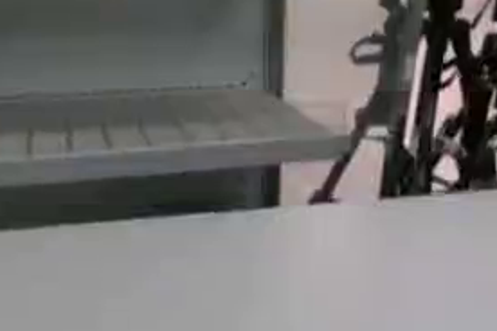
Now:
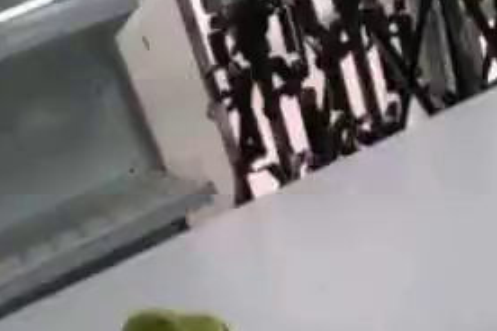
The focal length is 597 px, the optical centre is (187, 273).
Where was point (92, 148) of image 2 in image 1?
[212, 42]
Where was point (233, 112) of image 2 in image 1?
[379, 63]
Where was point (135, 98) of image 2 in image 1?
[281, 3]
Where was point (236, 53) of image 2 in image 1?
out of view
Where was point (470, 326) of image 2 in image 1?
out of view
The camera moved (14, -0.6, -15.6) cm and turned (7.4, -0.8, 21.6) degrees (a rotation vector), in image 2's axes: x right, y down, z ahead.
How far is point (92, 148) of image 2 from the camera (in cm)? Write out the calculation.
In image 1: (212, 42)
Lens distortion: small
With the camera's turn undone = (212, 42) rotated by (-7.4, 0.8, -21.6) degrees = (150, 130)
Shift in x = 150 - 92 = 58 px
Pixels from centre = 150 - 187 = -37 px
Depth = (focal length * move right - pixels from centre * move ahead) / shift = (597 * 14 - (-37) * (-15.6)) / 58 = (8358 - 577.2) / 58 = 7780.8 / 58 = 134.2 cm
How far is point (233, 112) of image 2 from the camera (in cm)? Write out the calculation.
In image 1: (379, 63)
Lens distortion: small
With the camera's turn undone = (379, 63) rotated by (-7.4, 0.8, -21.6) degrees = (306, 90)
Shift in x = 306 - 233 = 73 px
Pixels from centre = 306 - 187 = 119 px
Depth = (focal length * move right - pixels from centre * move ahead) / shift = (597 * 14 - 119 * (-15.6)) / 73 = (8358 - (-1856.4)) / 73 = 10214.4 / 73 = 139.9 cm
